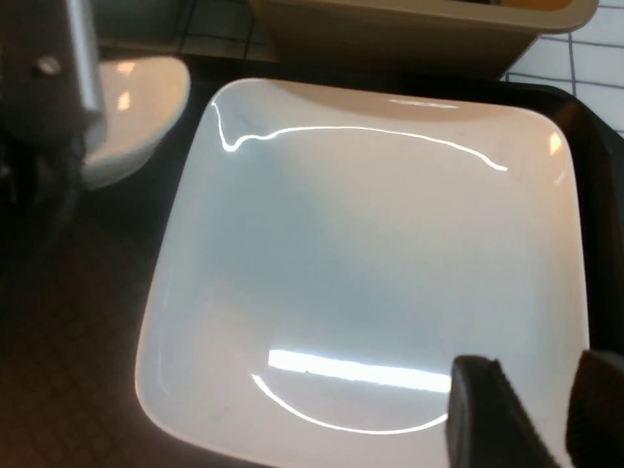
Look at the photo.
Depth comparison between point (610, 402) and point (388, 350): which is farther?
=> Point (388, 350)
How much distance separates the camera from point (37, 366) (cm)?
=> 32.9 cm
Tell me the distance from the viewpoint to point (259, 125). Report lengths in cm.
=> 39.3 cm
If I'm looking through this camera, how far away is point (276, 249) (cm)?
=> 36.3 cm
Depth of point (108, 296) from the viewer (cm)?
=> 34.9 cm
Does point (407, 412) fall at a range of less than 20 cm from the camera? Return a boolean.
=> False
